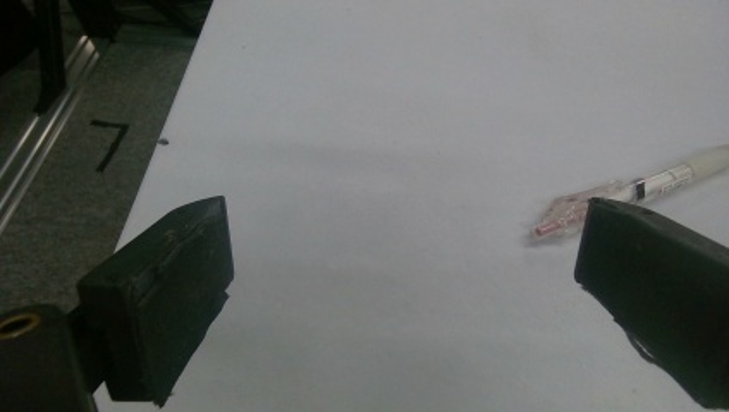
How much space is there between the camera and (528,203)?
0.559 ft

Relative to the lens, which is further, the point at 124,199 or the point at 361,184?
the point at 124,199

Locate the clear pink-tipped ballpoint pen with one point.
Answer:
(635, 189)

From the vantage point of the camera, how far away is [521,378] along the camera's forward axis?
0.13 meters

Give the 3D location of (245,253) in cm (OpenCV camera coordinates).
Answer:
(-4.6, 1.8, 14.4)

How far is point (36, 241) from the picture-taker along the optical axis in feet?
2.65

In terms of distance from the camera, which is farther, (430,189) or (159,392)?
(430,189)

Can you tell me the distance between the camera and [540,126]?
199 millimetres

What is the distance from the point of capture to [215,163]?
16.4 centimetres

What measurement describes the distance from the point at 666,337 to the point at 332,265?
10.2 centimetres

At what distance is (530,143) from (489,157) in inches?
1.05

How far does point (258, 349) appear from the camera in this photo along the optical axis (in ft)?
0.41

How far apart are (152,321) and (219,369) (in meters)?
0.07

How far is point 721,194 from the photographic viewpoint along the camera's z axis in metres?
0.19

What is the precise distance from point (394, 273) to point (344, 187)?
4.4 cm

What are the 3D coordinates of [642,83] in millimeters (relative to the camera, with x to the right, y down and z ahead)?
(173, -77, 230)

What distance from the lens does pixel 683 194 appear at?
184 mm

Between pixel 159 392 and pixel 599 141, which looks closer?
pixel 159 392
